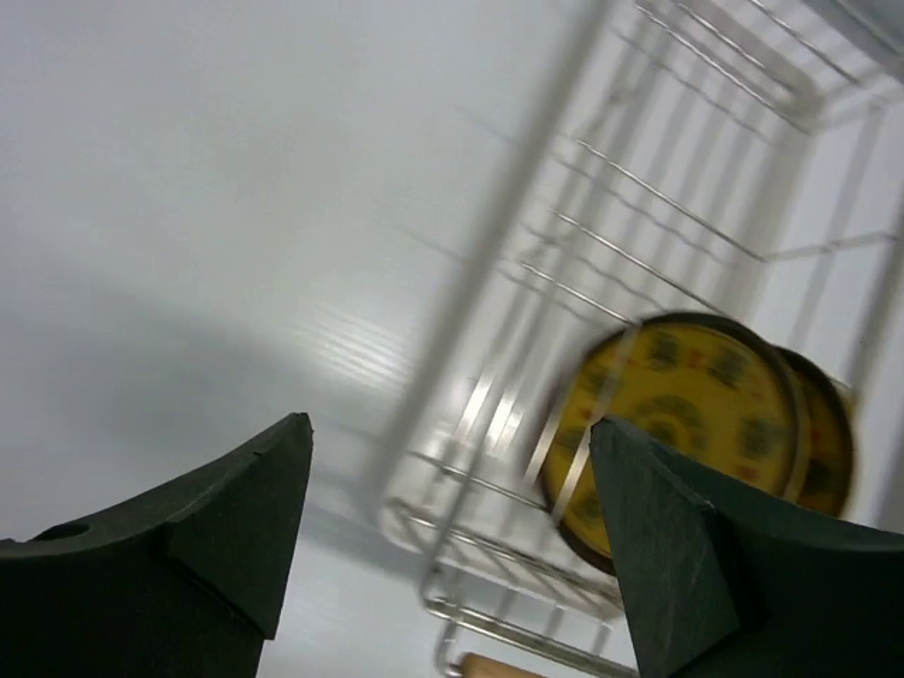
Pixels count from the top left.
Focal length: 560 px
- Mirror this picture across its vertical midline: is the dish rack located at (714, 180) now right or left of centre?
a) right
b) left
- b)
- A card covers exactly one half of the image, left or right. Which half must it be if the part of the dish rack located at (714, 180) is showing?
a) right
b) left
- b)
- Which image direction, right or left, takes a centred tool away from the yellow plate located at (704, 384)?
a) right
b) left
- b)
